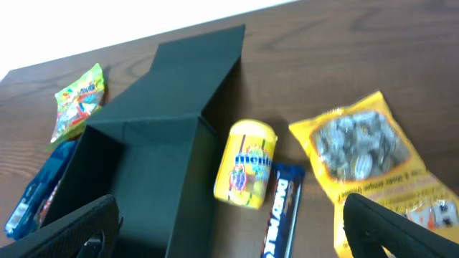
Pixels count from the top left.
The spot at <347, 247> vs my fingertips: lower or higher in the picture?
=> lower
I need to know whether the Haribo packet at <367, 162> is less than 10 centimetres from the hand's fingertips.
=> no
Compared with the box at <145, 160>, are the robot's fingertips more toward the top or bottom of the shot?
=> bottom
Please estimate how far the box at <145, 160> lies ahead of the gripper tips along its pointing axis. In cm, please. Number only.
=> 24.4
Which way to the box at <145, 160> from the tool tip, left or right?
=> left
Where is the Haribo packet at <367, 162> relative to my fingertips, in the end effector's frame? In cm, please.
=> right 13.5, then down 5.2, then forward 11.9
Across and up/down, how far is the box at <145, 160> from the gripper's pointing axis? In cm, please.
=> left 13.2, then down 13.0
